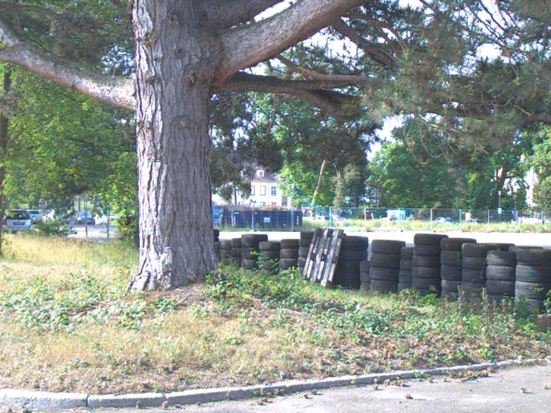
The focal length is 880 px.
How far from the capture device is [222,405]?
702 centimetres

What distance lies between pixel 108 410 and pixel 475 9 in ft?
13.5

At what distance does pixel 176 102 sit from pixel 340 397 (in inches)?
189

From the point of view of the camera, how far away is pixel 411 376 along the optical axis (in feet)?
26.6

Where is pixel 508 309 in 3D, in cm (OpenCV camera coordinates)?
(314, 132, 1181)

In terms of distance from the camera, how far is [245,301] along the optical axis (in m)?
10.2

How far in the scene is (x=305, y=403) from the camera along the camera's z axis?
717cm

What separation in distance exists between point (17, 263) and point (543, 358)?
536 inches

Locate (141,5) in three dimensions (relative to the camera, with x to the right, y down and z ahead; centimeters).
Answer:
(-165, -237, 1103)

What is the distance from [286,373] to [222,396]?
82cm

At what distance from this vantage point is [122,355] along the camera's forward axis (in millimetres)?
7851

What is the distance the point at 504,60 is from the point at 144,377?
8.48 meters

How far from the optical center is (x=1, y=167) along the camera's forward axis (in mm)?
20895

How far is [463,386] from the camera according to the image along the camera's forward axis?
7.82 m

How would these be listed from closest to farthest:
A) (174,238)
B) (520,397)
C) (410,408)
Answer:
(410,408) → (520,397) → (174,238)

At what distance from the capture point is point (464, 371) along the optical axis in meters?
8.37

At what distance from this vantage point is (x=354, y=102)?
481 inches

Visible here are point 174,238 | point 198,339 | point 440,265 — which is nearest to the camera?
point 198,339

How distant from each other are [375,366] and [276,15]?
4649 mm

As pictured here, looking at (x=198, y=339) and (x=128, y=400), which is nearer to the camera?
(x=128, y=400)

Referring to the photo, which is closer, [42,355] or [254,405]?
[254,405]

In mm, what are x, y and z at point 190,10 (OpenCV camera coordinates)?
(-1052, -2330, 11088)

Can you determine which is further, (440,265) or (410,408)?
(440,265)
